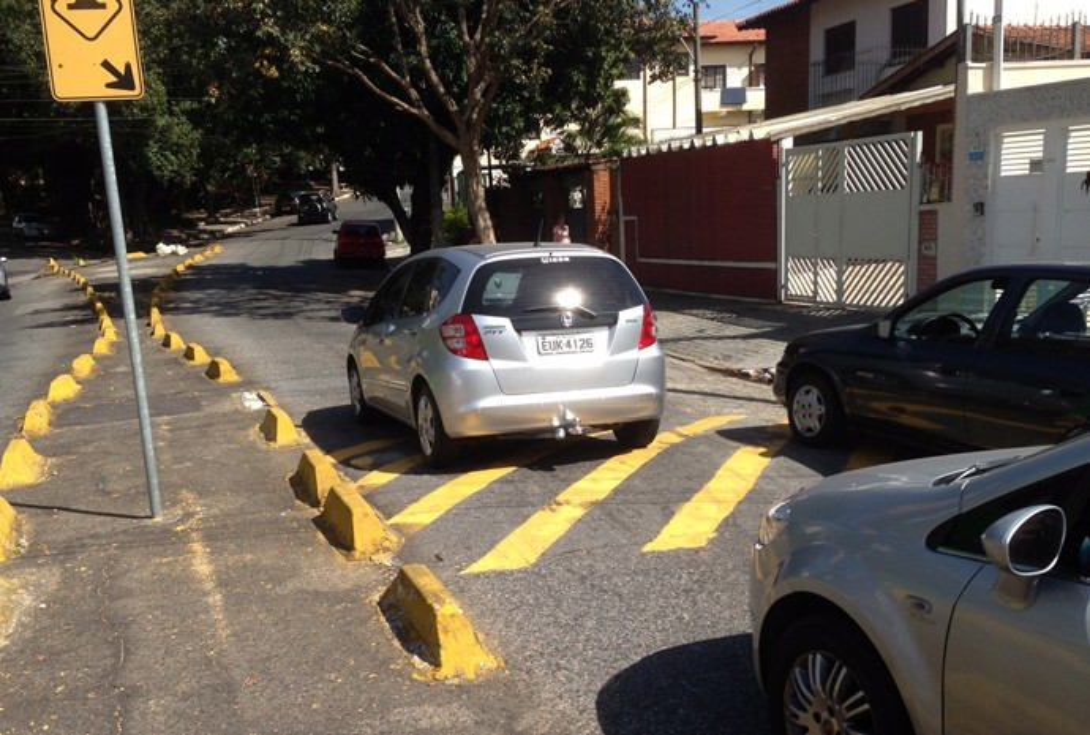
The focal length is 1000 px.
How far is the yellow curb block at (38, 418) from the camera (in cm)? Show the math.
Opposite edges: (36, 399), (36, 436)
Physical size ≈ 34.1 cm
Size in the image = 436 - 399 = 37 px
Depth = focal length * physical size / size in the image = 1000 * 34.1 / 37 = 921.6 cm
